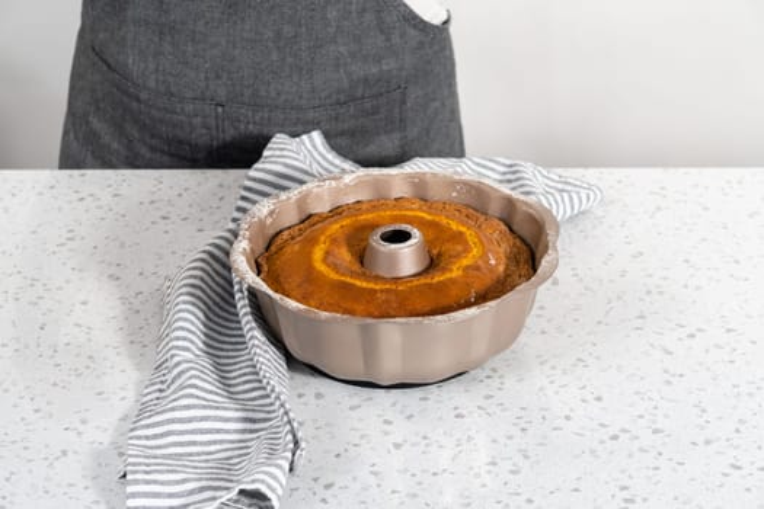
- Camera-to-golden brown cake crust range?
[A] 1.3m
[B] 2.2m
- [A]
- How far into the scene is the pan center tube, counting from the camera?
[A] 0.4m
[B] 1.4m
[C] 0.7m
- [B]
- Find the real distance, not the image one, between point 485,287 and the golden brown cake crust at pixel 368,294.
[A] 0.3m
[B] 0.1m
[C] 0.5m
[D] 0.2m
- [B]
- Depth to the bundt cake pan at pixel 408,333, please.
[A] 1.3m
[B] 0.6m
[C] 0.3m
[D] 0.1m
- [A]
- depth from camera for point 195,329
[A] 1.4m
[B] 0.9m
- [A]
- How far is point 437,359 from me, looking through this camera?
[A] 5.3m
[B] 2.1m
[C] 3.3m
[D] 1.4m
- [D]
